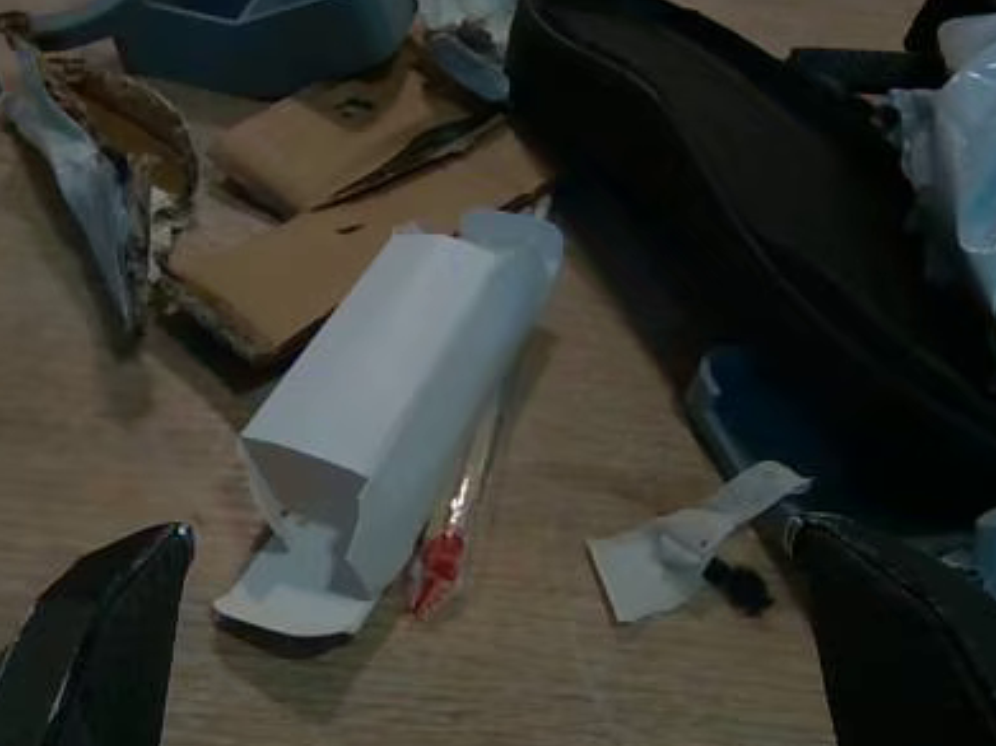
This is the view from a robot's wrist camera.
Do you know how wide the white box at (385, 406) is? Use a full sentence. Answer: The width across the white box at (385, 406) works out to 3.9 cm.
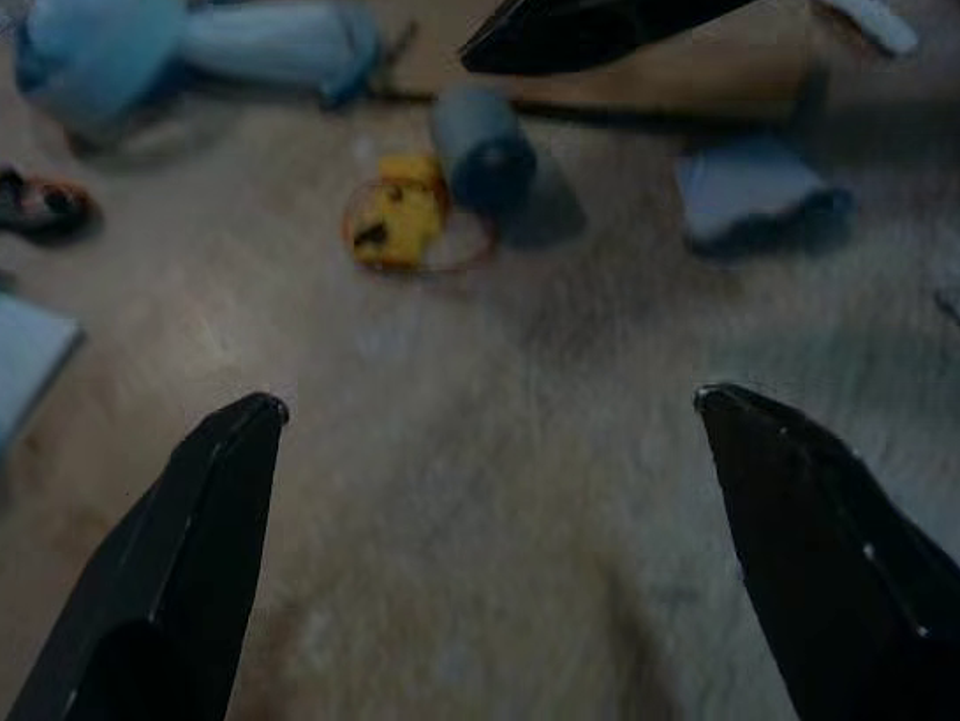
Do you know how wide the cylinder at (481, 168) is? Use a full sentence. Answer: The width across the cylinder at (481, 168) works out to 2.7 cm.
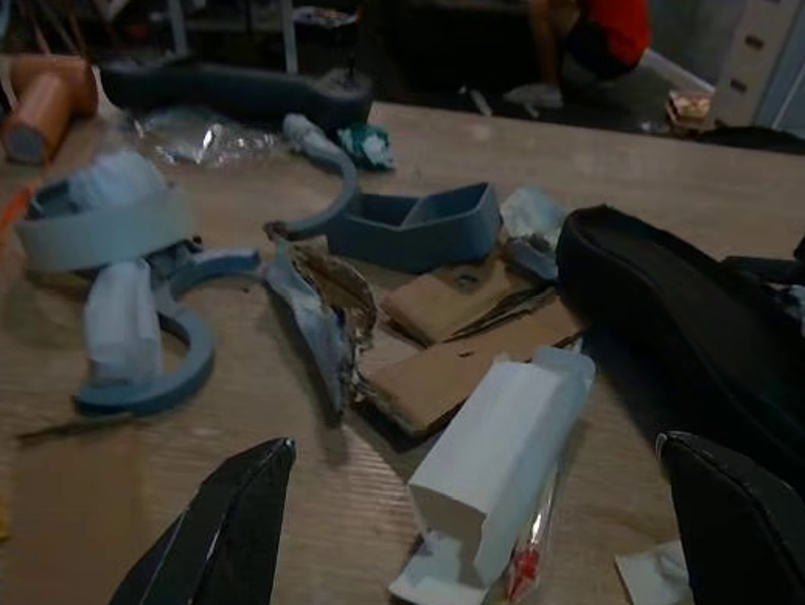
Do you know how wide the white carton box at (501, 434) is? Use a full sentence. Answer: The width across the white carton box at (501, 434) works out to 3.9 cm.
